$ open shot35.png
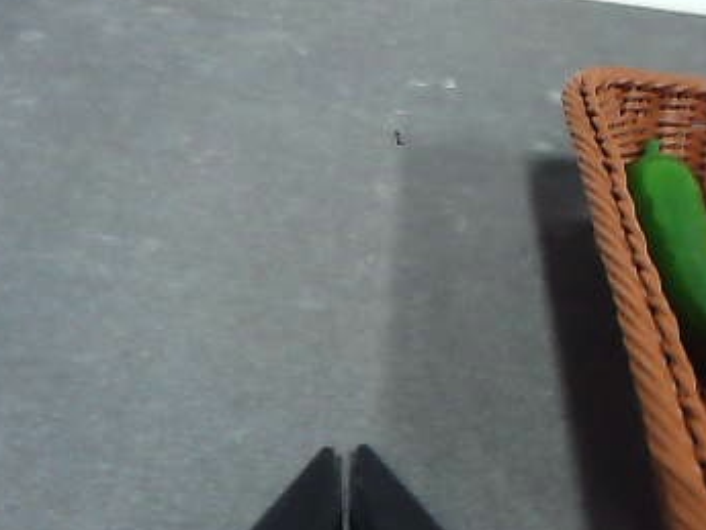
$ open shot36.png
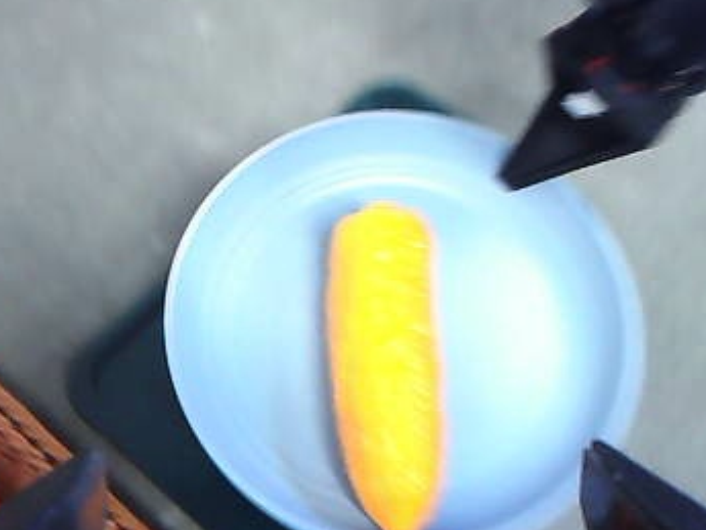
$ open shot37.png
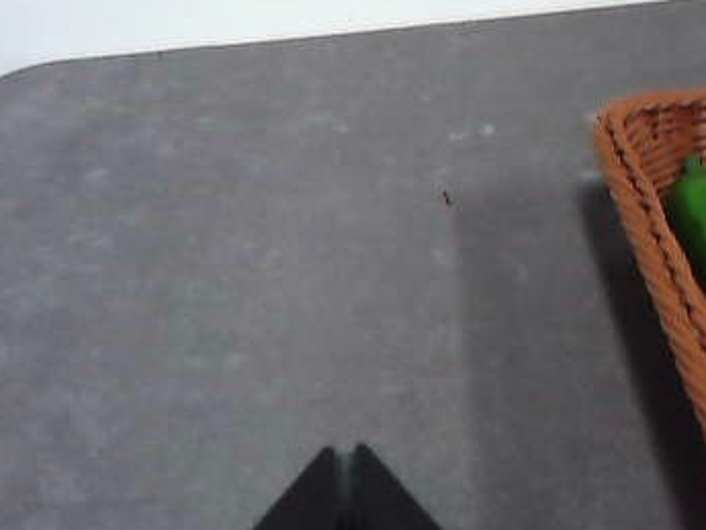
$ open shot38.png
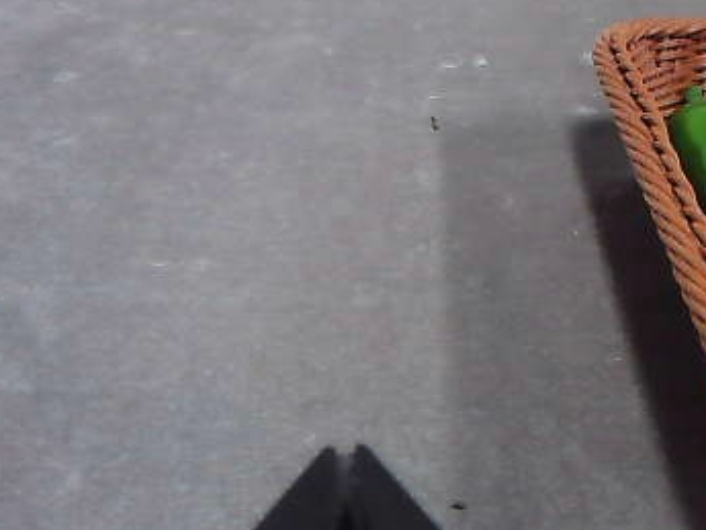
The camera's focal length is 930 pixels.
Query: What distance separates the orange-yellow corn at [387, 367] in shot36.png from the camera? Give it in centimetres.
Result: Relative to the camera, the orange-yellow corn at [387, 367] in shot36.png sits at a depth of 39.5 cm.
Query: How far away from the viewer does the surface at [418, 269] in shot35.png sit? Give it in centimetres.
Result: The picture puts the surface at [418, 269] in shot35.png at a depth of 38.0 cm.
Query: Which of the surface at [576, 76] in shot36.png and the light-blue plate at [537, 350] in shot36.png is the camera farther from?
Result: Of the surface at [576, 76] in shot36.png and the light-blue plate at [537, 350] in shot36.png, the one farther from the camera is the light-blue plate at [537, 350] in shot36.png.
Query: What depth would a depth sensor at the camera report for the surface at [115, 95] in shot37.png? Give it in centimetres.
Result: The surface at [115, 95] in shot37.png sits 68.8 cm from the camera.
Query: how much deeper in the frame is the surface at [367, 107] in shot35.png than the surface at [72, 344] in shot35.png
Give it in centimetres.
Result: Relative to the camera, the surface at [367, 107] in shot35.png is deeper than the surface at [72, 344] in shot35.png by 19.0 cm.
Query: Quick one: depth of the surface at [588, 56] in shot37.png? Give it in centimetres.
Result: Looking through the camera, the surface at [588, 56] in shot37.png is about 64.2 cm away.
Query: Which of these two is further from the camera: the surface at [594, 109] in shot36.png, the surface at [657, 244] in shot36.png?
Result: Between the surface at [657, 244] in shot36.png and the surface at [594, 109] in shot36.png, the one that lies farther from the camera is the surface at [657, 244] in shot36.png.
